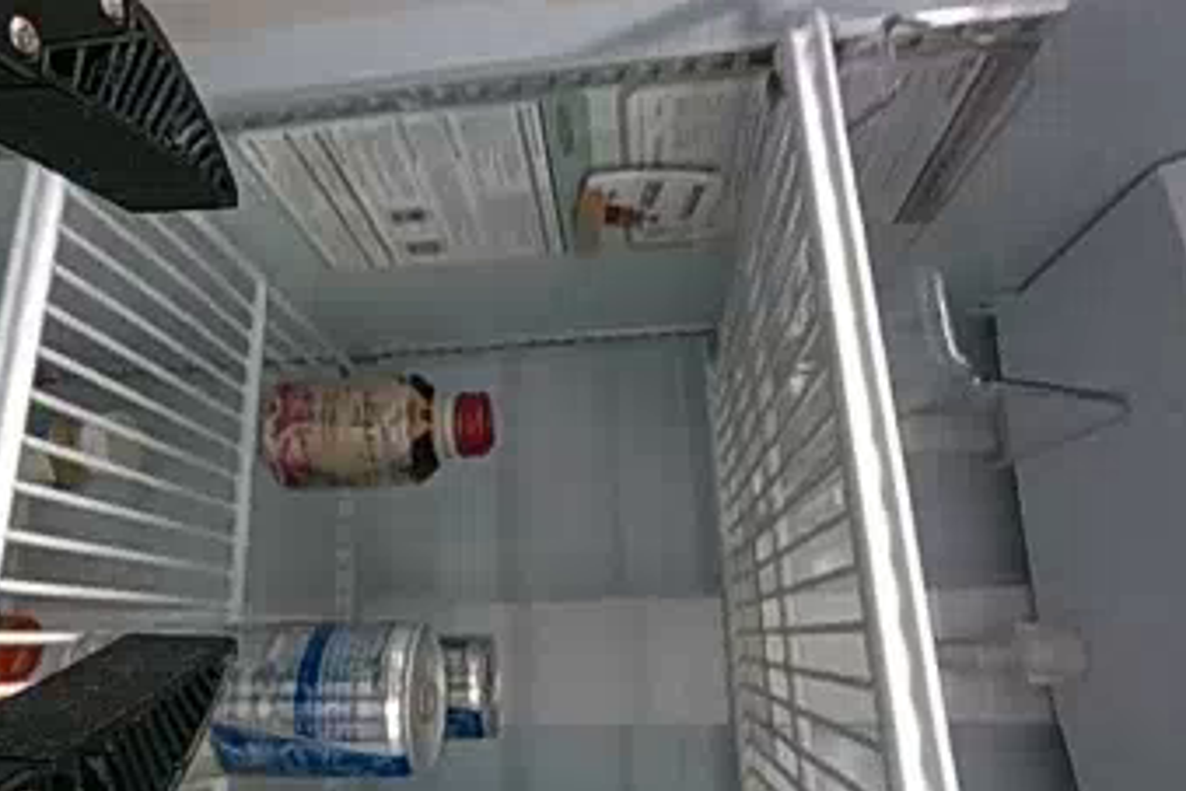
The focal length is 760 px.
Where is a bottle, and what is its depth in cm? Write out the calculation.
Location: (358, 432)
Opposite edges: (259, 436), (494, 424)
Apparent size = √((494 - 259)² + (436 - 424)²) = 235 px
Real size ≈ 13.3 cm
Depth = focal length × real size / apparent size = 760 × 13.3 / 235 = 43.0 cm
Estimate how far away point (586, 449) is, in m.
0.58
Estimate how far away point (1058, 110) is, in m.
0.33
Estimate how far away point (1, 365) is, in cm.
26.2
